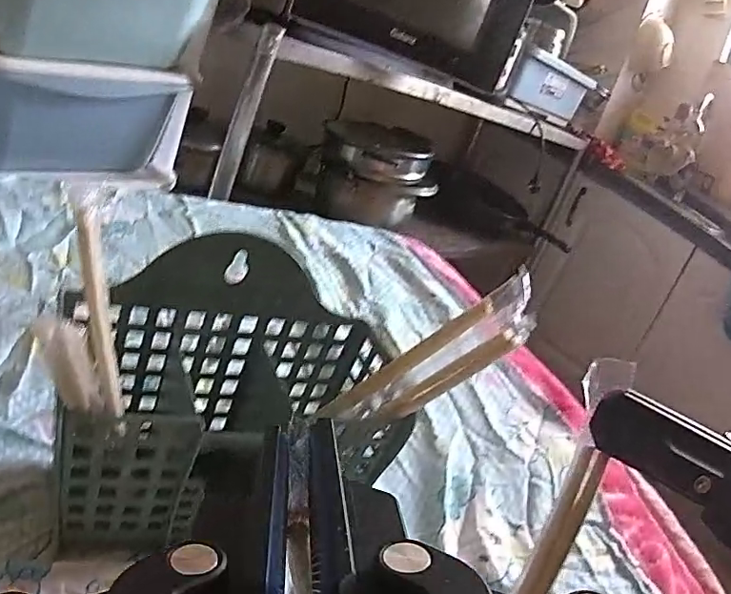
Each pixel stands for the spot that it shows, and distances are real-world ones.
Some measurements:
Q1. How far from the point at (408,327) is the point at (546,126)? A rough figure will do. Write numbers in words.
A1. One hundred three centimetres.

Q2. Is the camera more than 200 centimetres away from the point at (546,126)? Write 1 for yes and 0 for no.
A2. 0

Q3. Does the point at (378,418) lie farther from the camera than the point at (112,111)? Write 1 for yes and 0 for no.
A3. 0

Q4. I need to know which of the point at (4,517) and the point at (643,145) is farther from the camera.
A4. The point at (643,145).

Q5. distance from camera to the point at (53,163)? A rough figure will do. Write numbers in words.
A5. Sixty-nine centimetres.

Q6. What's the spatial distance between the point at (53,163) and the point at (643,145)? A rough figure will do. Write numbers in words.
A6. One hundred eighty-five centimetres.

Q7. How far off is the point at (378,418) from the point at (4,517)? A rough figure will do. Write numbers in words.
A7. Twenty-one centimetres.

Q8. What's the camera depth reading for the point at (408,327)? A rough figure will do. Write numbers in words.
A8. Sixty-two centimetres.

